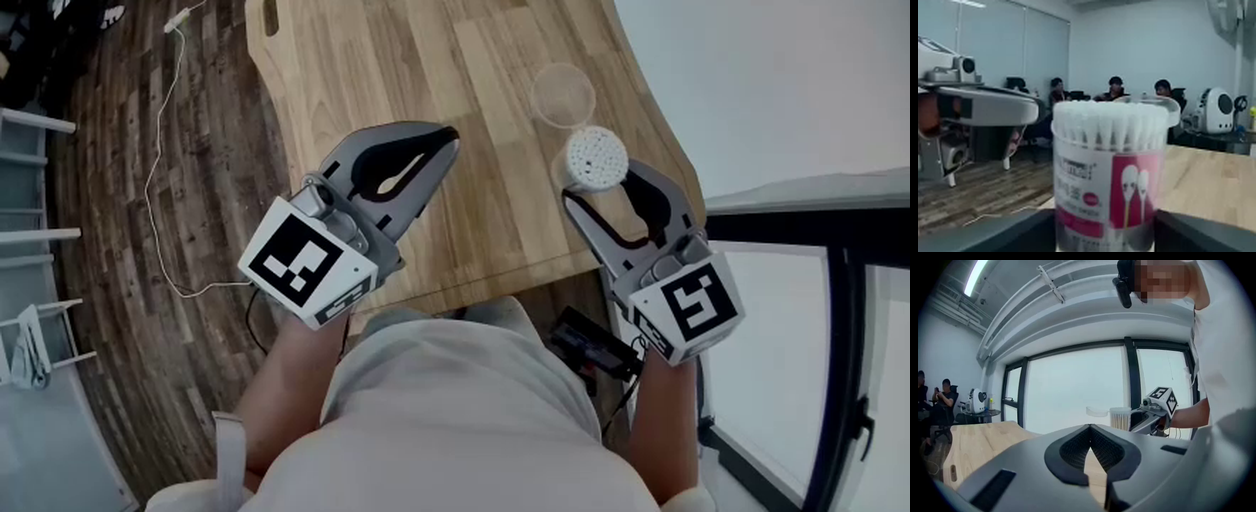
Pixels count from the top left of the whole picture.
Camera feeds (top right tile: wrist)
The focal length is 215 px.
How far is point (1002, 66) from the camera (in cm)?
311.5
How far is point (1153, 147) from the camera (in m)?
0.080
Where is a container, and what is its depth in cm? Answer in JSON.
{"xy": [1108, 177], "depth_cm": 7.4}
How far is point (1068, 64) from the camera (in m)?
4.471
